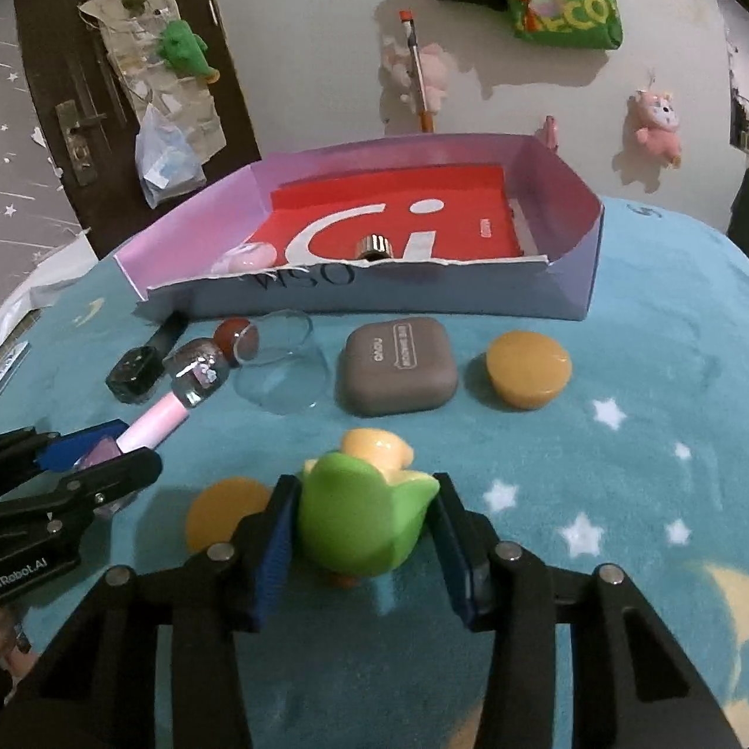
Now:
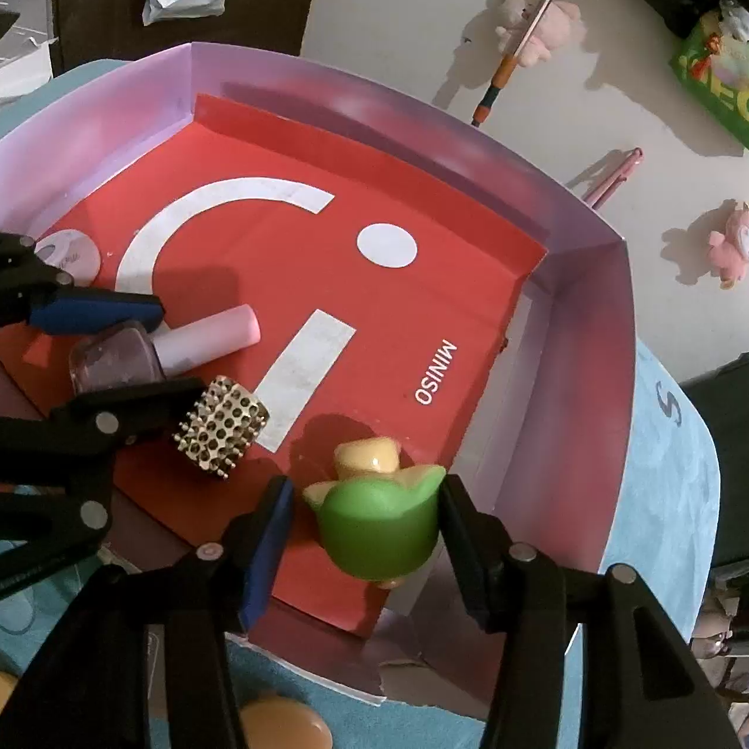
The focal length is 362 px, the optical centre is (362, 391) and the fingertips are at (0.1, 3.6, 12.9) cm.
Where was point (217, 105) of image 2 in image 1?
[285, 193]
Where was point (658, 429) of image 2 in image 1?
[643, 223]
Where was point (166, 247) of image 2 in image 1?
[310, 247]
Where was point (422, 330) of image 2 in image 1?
[467, 221]
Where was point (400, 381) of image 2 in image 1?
[471, 236]
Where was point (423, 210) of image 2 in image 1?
[433, 187]
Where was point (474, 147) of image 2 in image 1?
[437, 143]
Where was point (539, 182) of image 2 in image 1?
[477, 139]
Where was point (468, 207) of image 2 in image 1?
[454, 172]
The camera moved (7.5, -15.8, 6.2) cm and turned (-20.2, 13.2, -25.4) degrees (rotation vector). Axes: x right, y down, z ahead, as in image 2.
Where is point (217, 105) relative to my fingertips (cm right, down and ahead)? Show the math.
Match in image 1: (285, 193)
Lens distortion: too large to triangulate
Depth ≈ 17.2 cm
Right of the camera ≈ -9.8 cm
Down from the camera ≈ -19.5 cm
From the fingertips = (right, down, depth) − fingertips = (-9.8, -19.5, 17.2) − (0.1, 3.6, 12.9) = (-9.9, -23.1, 4.3) cm
Between the fingers? no
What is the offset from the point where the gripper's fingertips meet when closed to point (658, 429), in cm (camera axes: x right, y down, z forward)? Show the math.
Match in image 1: (643, 223)
Lens distortion: too large to triangulate
Depth ≈ 19.8 cm
Right of the camera ≈ 21.7 cm
Down from the camera ≈ 2.8 cm
From the fingertips = (right, down, depth) − fingertips = (21.7, 2.8, 19.8) − (0.1, 3.6, 12.9) = (21.6, -0.8, 6.9) cm
Between the fingers? no
